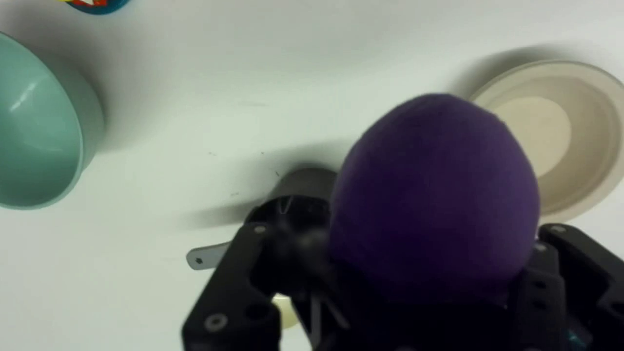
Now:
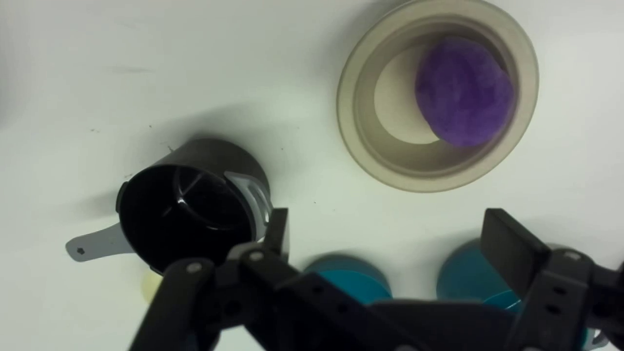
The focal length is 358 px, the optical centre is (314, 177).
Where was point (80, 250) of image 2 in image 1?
[198, 260]
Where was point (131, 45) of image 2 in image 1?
[257, 82]
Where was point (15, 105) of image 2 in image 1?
[145, 127]
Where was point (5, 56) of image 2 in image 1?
[144, 86]
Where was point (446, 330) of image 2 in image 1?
on the gripper
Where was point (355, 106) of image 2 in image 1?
hidden
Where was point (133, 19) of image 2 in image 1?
[263, 60]
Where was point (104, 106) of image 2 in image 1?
[223, 132]
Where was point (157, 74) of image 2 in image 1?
[276, 108]
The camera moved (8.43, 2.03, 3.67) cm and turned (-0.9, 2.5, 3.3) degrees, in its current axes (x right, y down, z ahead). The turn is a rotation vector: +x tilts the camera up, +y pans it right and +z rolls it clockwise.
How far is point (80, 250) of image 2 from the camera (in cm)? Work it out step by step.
Same point in image 1: (198, 260)
Lens distortion: small
Corrected for the turn = (198, 260) rotated by (0.9, -2.5, -3.3) degrees = (186, 262)
Shift in x = 186 − 80 = 106 px
Pixels from centre = 186 − 314 = -128 px
Depth = (focal length × move right − pixels from centre × move ahead) / shift = (358 × 8.43 − (-128) × 3.67) / 106 = (3017.94 − (-469.76)) / 106 = 3487.7 / 106 = 32.9 cm
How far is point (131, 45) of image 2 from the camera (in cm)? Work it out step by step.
Same point in image 1: (257, 82)
Lens distortion: small
Corrected for the turn = (257, 82) rotated by (0.9, -2.5, -3.3) degrees = (235, 79)
Shift in x = 235 − 131 = 104 px
Pixels from centre = 235 − 314 = -79 px
Depth = (focal length × move right − pixels from centre × move ahead) / shift = (358 × 8.43 − (-79) × 3.67) / 104 = (3017.94 − (-289.93)) / 104 = 3307.87 / 104 = 31.8 cm
